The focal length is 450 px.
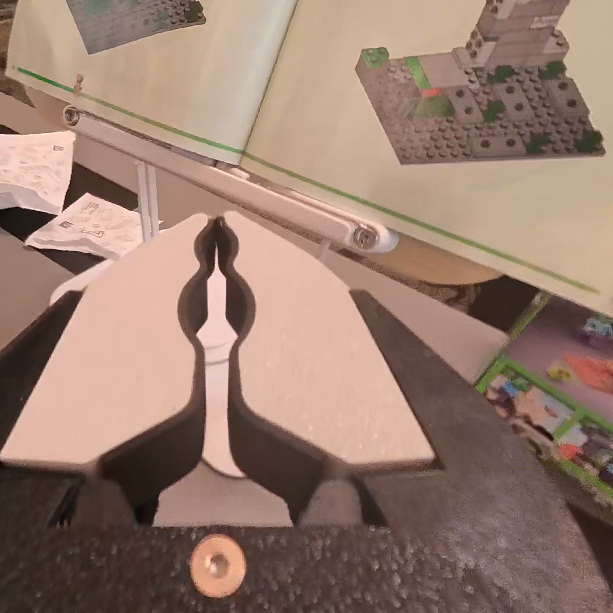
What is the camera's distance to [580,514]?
373 mm

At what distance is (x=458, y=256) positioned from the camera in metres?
0.24

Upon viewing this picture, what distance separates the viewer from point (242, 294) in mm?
96

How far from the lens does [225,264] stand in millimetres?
115

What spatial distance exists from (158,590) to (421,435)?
0.138 feet

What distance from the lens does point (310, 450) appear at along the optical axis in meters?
0.07

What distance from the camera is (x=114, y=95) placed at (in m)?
0.23

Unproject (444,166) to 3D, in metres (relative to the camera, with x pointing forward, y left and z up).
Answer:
(0.226, -0.062, 0.069)

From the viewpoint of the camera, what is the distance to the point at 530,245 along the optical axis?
0.23 meters

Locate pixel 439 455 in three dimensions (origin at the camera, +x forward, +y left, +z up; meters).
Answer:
(0.073, -0.017, -0.020)

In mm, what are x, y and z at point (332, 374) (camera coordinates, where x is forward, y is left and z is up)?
(82, -3, -11)

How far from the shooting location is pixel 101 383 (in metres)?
0.07

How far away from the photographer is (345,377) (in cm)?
8.1
